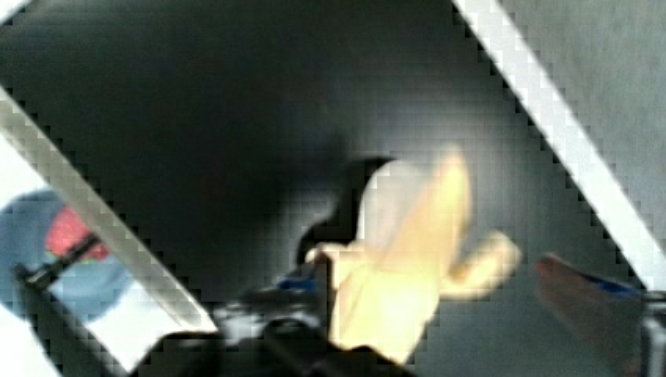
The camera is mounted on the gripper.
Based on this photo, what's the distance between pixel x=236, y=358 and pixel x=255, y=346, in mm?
5 millimeters
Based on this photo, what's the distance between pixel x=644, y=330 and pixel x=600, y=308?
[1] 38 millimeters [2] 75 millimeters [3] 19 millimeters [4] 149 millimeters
3
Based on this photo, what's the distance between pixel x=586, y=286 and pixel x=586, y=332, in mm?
13 millimeters
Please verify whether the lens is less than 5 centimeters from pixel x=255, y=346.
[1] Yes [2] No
2
